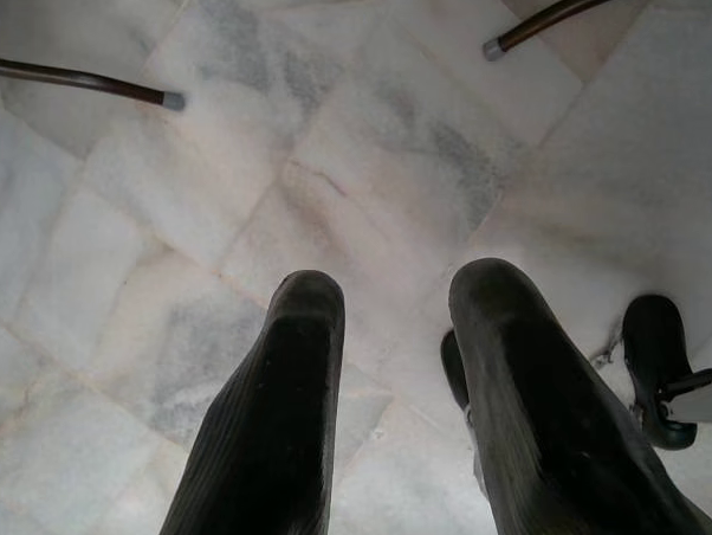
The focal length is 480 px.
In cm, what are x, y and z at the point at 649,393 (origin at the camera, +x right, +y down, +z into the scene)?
(36.1, 15.5, 57.7)

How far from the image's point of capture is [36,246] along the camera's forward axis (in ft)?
2.440

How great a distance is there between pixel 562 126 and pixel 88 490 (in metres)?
0.859

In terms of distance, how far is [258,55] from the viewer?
27.15 inches

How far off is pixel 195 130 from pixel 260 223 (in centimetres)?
16.8

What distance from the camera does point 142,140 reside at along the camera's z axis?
0.716 meters

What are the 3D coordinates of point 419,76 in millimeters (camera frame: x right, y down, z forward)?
(87, -259, 653)

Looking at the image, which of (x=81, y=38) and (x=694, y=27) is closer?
(x=694, y=27)

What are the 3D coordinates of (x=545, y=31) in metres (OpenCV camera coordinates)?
(0.251, -0.312, 0.628)

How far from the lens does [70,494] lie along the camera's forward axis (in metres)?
0.733

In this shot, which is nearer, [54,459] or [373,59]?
[373,59]

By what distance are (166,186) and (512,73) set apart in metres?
0.510

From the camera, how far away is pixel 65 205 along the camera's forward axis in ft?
2.413

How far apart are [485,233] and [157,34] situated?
1.837 ft

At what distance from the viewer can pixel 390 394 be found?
0.654 meters

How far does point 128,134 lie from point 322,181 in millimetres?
305

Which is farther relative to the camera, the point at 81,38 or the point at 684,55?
the point at 81,38

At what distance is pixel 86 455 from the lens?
72.8 centimetres

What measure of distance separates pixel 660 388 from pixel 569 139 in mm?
332

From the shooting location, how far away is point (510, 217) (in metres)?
0.634

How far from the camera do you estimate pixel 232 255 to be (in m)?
0.691
